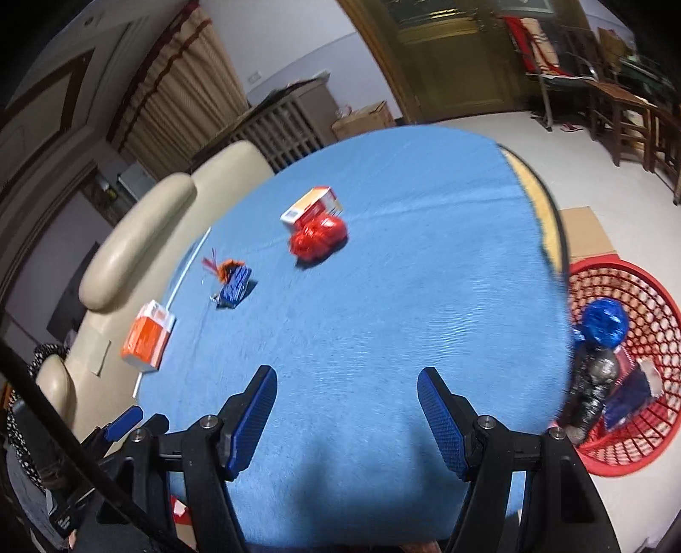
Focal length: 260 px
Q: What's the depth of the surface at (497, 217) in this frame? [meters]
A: 0.245 meters
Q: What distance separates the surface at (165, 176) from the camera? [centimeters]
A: 306.6 centimeters
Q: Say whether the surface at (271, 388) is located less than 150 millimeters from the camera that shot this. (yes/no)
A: yes
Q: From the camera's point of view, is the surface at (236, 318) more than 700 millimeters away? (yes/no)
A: no
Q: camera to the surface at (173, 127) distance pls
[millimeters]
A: 2338 millimeters
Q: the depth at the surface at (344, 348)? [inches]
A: 9.7 inches
